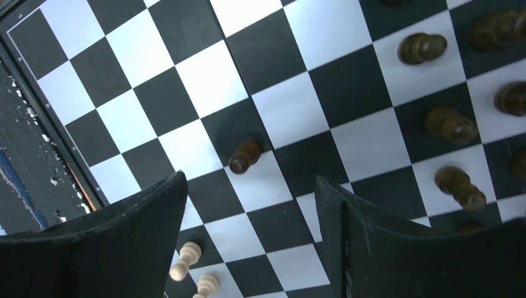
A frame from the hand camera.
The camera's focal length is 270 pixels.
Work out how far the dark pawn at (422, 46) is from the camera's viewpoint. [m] 0.111 meters
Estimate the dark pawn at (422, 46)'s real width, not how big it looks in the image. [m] 0.012 meters
